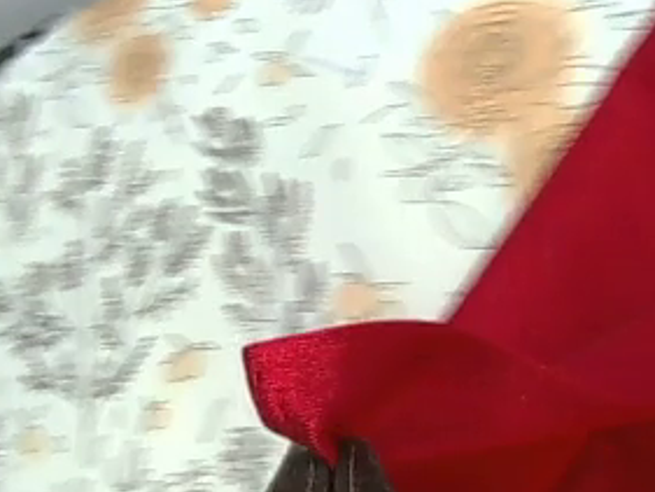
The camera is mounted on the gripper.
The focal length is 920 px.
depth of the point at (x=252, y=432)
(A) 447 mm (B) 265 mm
B

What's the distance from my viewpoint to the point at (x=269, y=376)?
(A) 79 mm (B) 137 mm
B

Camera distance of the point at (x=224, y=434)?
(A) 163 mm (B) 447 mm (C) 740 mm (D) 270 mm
D

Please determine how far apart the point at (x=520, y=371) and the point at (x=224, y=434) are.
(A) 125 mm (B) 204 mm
A

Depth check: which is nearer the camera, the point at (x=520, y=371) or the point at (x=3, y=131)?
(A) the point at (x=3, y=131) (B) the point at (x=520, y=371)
B

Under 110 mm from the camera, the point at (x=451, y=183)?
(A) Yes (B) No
B

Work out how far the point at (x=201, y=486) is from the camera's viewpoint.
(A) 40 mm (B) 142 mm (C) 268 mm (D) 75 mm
C

